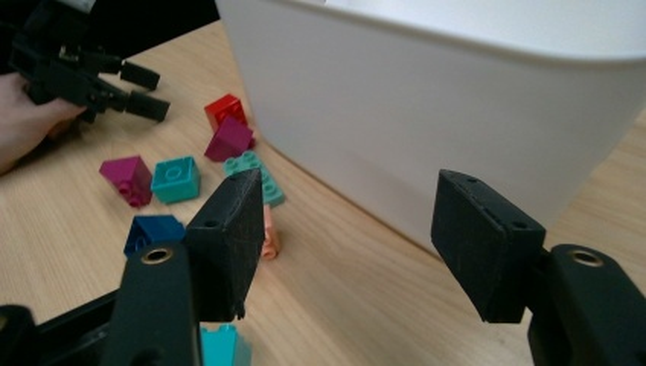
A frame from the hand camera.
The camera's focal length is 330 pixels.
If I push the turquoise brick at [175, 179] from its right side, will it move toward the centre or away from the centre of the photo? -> away from the centre
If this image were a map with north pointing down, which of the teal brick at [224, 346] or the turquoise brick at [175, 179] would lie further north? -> the teal brick
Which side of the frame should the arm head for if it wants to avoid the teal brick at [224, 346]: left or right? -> right
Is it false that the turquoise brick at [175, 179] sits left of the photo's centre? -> no
